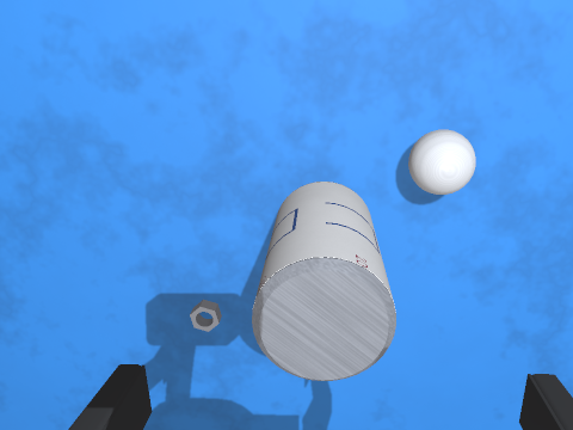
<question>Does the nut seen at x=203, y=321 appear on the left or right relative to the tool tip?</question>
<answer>Left.</answer>
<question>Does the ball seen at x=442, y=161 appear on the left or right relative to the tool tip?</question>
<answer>Right.</answer>
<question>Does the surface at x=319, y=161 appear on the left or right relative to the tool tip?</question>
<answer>Left.</answer>
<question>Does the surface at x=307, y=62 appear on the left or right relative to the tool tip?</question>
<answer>Left.</answer>
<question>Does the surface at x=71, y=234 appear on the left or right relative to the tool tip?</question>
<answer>Left.</answer>
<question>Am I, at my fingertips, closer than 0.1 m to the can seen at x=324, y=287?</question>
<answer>Yes.</answer>
